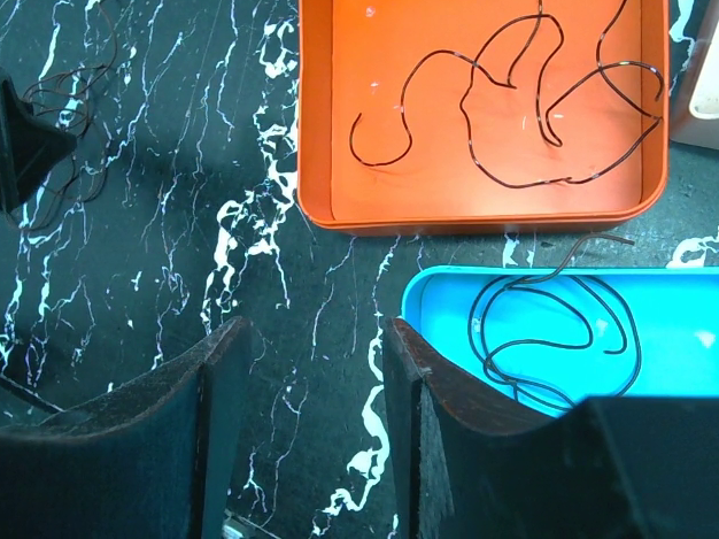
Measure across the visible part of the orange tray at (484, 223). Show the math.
Actual size ≈ 18.8 cm
Edge pixels: (299, 112), (669, 112)
Size in the image = 669 - 299 = 370 px
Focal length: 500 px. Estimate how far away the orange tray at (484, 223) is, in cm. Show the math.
Distance from the camera = focal length × actual size / size in the image = 500 × 18.8 / 370 = 25.4 cm
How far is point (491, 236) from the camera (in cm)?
30.1
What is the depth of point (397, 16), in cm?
32.1
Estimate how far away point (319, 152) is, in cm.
31.6
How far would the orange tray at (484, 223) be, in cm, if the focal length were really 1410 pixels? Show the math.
Distance from the camera = focal length × actual size / size in the image = 1410 × 18.8 / 370 = 71.6 cm
